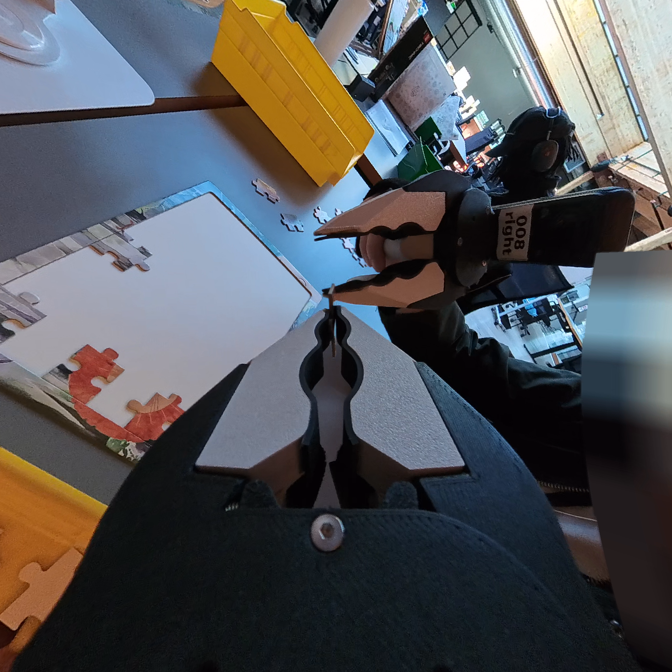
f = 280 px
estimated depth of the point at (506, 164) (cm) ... 125.9
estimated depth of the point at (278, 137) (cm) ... 53.0
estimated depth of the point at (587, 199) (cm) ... 16.6
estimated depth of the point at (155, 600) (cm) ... 4.3
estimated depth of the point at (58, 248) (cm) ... 22.6
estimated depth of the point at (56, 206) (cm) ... 23.7
